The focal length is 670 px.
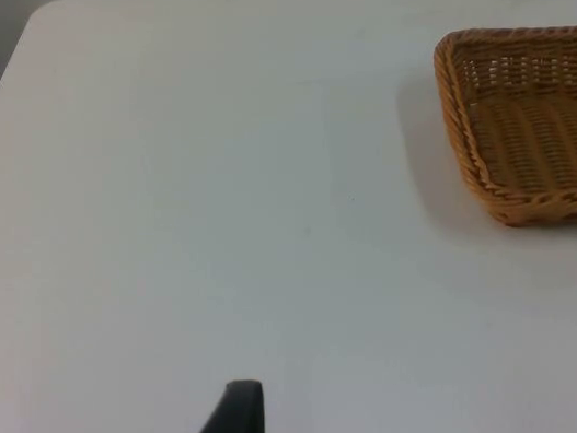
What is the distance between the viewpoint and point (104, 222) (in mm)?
545

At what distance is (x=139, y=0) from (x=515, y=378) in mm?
583

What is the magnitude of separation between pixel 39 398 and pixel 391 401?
0.229 metres

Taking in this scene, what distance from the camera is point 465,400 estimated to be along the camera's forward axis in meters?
0.429

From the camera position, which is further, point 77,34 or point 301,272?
point 77,34

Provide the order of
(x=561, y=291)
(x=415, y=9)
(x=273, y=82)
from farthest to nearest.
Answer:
(x=415, y=9) → (x=273, y=82) → (x=561, y=291)

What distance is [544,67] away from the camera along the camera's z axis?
1.952 ft

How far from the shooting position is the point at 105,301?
0.491 metres

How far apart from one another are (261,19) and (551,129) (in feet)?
1.095

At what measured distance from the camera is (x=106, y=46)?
0.718m

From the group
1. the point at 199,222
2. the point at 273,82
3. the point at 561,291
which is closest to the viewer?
the point at 561,291

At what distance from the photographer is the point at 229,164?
587 mm

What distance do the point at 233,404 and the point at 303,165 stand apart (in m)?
0.484

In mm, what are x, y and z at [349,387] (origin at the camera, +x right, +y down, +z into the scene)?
(40, 112, 438)

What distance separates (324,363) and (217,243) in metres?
0.135

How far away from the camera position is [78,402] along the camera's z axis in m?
0.436

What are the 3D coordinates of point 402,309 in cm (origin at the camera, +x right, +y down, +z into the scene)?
(8.1, 6.7, 47.8)

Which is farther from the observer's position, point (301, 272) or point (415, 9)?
point (415, 9)

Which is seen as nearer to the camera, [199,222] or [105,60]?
[199,222]

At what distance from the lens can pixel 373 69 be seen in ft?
2.213

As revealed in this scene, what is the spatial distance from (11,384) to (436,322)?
292mm

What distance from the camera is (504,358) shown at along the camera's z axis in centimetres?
45.0

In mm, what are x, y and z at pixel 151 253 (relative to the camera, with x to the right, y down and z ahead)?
(-106, 29, 521)
